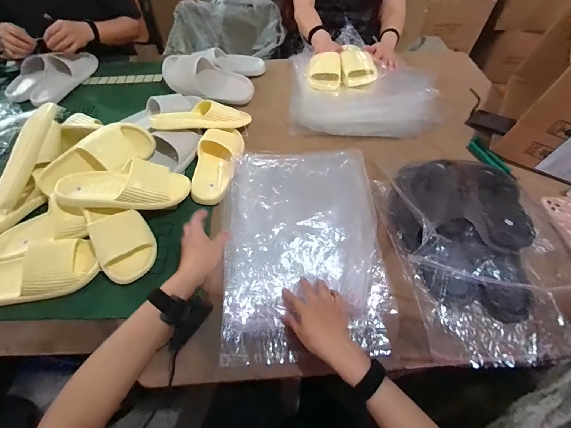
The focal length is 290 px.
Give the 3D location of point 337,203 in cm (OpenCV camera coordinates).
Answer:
(11.3, -2.4, 63.2)

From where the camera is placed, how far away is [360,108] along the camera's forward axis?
2.486 feet

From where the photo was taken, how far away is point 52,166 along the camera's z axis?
1.992 ft

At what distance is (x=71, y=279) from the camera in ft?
1.75

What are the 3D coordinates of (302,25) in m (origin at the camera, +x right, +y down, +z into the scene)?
(0.059, -0.666, 0.997)

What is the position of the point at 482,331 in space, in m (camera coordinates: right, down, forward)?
(0.342, 0.204, 0.517)

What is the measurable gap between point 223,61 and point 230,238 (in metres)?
0.60

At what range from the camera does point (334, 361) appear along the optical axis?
0.42m

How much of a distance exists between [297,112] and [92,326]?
678mm

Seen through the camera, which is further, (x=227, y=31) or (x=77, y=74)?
(x=227, y=31)

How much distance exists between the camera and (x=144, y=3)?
46.73 inches

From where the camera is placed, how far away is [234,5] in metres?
1.12

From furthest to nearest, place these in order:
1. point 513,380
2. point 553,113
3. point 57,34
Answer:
point 57,34 > point 553,113 > point 513,380

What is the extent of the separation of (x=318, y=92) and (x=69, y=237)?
0.70 metres

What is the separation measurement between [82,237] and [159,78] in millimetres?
577

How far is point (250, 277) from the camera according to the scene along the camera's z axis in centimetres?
56.0

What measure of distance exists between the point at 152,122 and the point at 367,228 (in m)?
0.56

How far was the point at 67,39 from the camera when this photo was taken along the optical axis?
83.0cm

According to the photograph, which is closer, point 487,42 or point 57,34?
point 57,34

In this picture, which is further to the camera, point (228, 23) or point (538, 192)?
point (228, 23)

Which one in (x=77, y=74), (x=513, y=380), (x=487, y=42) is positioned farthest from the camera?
(x=487, y=42)

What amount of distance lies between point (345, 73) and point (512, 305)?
680 millimetres

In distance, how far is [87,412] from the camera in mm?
339
